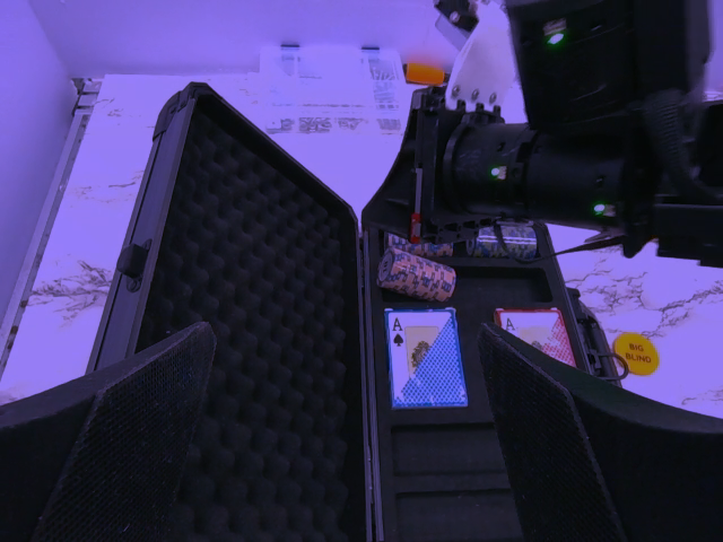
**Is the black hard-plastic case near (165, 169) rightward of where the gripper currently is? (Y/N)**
N

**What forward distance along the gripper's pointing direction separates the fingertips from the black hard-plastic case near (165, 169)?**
151 mm along the approach axis.

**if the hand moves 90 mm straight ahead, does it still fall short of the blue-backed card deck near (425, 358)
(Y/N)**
Y

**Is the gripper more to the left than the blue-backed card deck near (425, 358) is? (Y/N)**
Y

